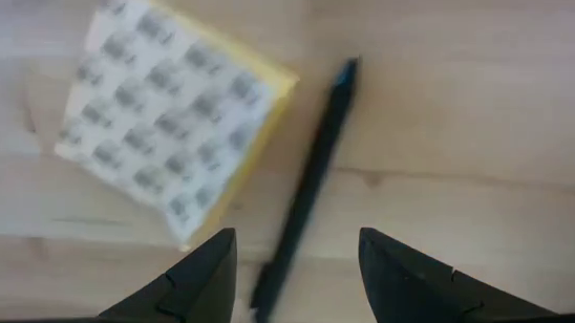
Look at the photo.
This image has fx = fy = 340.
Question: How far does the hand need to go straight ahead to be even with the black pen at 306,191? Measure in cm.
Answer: 4.4 cm

